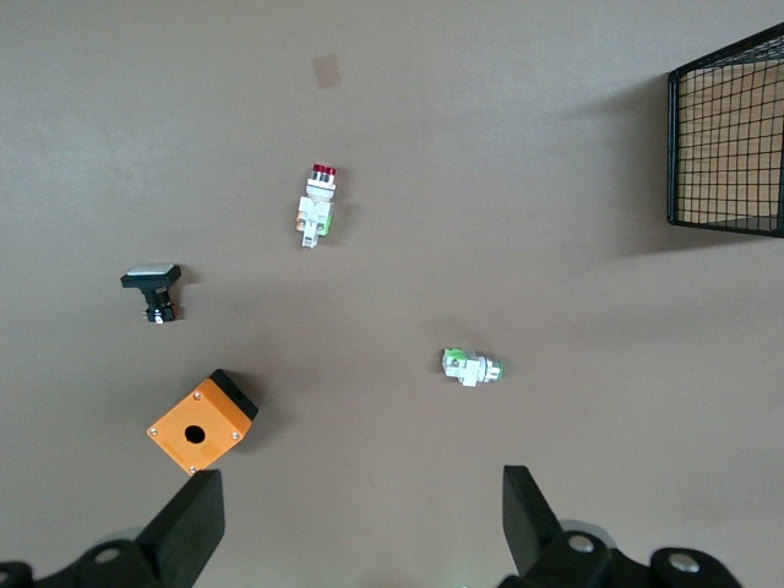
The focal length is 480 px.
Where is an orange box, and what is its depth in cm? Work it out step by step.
Location: (213, 417)
Endpoints: (183, 399), (227, 450)
Apparent size = sqrt((227 - 183)**2 + (450 - 399)**2) = 67 px
True size ~ 7.0 cm
Depth = focal length * true size / apparent size = 480 * 7.0 / 67 = 50.1 cm
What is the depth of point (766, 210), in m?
0.48
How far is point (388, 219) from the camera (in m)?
0.51
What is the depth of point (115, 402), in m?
0.55
